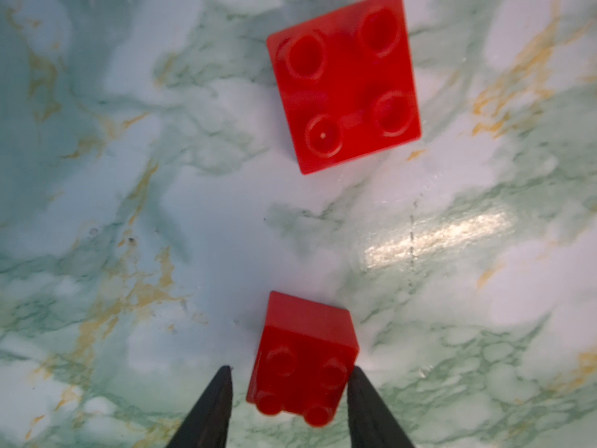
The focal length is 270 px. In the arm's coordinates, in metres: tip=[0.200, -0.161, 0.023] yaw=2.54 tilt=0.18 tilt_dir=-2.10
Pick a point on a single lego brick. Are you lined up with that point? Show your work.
Single lego brick: at (302, 360)
Going straight down, the gripper lands at: (283, 381)
Error right in the picture ≈ 0.006 m
Error up in the picture ≈ 0.012 m
Picture right, in the arm's axes = (cos(yaw), sin(yaw)) = (cos(2.54), sin(2.54)) = (-0.824, 0.566)
Picture up, in the arm's axes = (-sin(yaw), cos(yaw)) = (-0.566, -0.824)
Move = error right × picture right + error up × picture up = 0.006 × (-0.824, 0.566) + 0.012 × (-0.566, -0.824) = (-0.012, -0.006) m
Target = tip + move = (0.200, -0.161) + (-0.012, -0.006) = (0.188, -0.167) m
Distance to move = √((-0.012)² + (-0.006)²) = 0.013 m
Lined up (within 0.02 m)? 0.013 < 0.02, so yes
